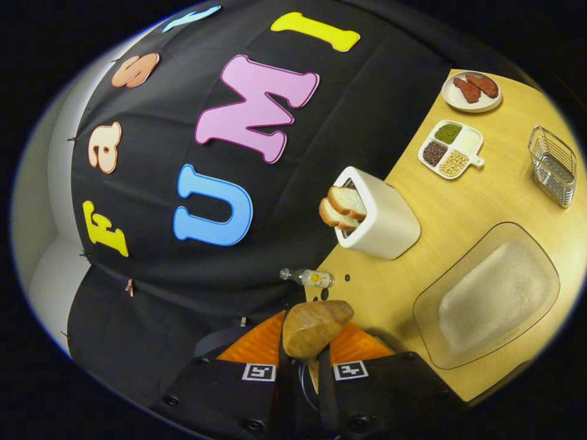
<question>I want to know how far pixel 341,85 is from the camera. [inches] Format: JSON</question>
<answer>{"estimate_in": 17.7}</answer>
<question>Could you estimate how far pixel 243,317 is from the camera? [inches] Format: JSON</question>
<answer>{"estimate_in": 32.7}</answer>
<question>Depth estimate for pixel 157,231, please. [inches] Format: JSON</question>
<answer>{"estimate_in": 24.7}</answer>
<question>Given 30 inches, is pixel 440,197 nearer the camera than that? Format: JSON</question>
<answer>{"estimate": true}</answer>
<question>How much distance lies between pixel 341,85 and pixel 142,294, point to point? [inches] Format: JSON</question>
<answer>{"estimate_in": 49.0}</answer>
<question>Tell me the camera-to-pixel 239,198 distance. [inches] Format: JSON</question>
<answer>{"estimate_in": 24.4}</answer>
